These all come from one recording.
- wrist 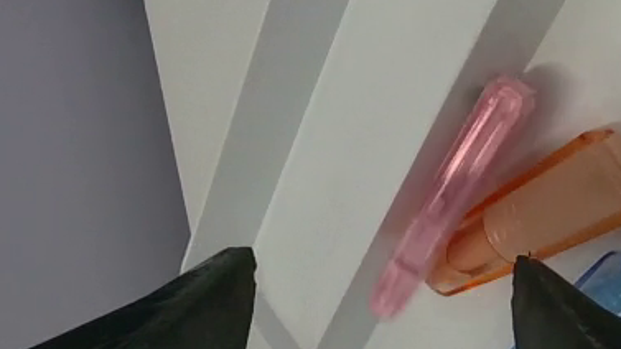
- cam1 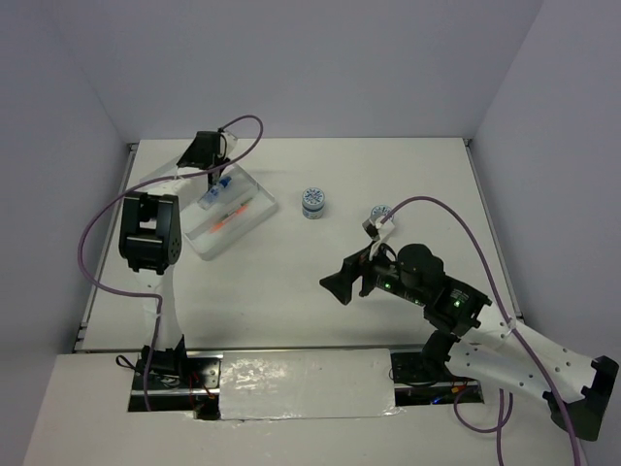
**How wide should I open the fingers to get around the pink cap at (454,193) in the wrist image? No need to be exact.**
The pink cap at (454,193) in the wrist image is roughly 13 millimetres across.

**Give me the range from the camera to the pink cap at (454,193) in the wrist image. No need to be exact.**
Measured from the camera, the pink cap at (454,193) in the wrist image is 198 millimetres away.

